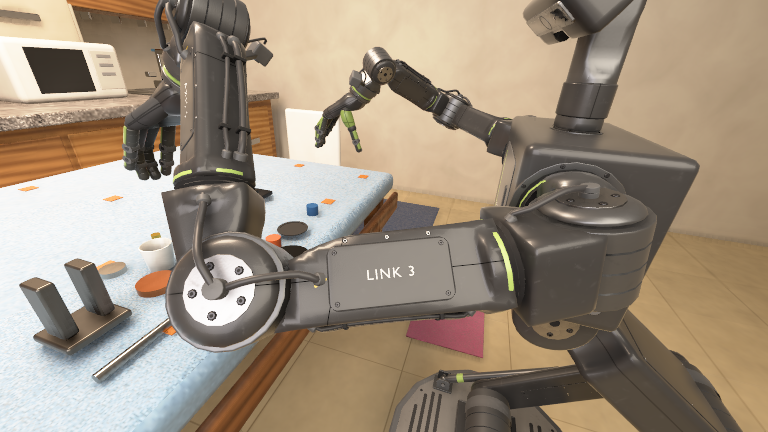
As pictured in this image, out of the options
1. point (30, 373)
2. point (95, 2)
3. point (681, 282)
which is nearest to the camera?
point (30, 373)

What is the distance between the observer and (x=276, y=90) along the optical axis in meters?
3.19

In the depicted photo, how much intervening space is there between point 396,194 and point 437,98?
1.724 feet

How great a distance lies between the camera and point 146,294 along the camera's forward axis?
55.7cm

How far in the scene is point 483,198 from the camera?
2982 mm

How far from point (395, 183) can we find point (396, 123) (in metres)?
0.61

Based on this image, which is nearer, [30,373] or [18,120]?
[30,373]

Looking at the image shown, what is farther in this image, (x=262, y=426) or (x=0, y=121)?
(x=0, y=121)

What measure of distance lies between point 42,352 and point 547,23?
2.794 feet

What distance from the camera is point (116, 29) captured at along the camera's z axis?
272.1 cm

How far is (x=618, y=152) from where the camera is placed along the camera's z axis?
324 millimetres

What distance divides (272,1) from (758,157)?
416.1cm

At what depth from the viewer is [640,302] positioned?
176.0 centimetres

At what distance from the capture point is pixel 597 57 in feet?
1.26

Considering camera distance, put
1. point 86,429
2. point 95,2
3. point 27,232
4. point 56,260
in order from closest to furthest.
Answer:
point 86,429 → point 56,260 → point 27,232 → point 95,2

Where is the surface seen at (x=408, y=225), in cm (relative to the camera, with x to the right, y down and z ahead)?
(20.0, 7.8, 247.5)

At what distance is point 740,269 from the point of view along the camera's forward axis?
6.956ft

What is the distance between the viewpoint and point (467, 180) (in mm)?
2958

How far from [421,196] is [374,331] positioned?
182.6 centimetres

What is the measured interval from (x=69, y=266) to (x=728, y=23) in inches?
134.92

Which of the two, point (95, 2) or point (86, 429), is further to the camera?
point (95, 2)

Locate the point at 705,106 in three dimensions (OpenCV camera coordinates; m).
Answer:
(2.339, -0.797, 2.202)

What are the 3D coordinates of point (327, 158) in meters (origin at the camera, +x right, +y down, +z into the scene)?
(-0.385, -0.392, 2.064)
